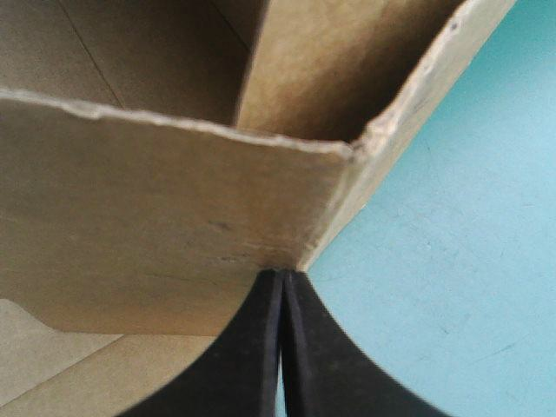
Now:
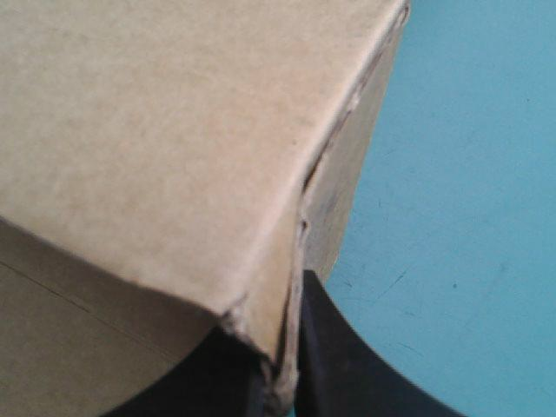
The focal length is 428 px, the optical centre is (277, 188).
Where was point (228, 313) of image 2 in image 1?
moved
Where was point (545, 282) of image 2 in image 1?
out of view
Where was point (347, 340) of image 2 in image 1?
on the gripper
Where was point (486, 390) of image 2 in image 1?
out of view
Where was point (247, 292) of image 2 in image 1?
moved
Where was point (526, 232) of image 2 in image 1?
out of view
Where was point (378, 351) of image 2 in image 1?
[449, 415]
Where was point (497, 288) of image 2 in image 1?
out of view
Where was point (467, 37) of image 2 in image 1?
out of view
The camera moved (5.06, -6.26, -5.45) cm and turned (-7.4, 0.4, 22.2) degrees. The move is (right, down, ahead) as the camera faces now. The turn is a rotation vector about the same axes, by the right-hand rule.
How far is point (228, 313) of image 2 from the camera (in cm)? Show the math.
Same point in image 1: it moved, so can't triangulate
Depth by eye ≈ 7.5 cm
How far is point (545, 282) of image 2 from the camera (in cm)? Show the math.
Same point in image 1: out of view, so can't triangulate
Depth by eye ≈ 30.0 cm
